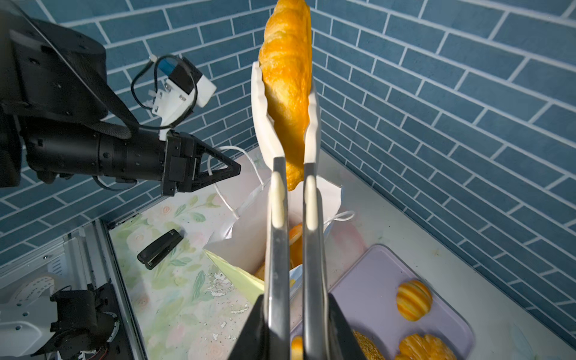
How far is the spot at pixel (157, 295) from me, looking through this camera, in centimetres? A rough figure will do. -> 50
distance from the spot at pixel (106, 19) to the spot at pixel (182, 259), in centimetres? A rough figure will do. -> 52
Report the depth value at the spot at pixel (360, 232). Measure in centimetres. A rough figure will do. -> 60
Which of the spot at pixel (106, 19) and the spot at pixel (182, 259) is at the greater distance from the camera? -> spot at pixel (182, 259)
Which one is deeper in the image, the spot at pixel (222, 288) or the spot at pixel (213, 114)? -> spot at pixel (213, 114)
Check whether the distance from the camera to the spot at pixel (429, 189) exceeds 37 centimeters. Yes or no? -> Yes
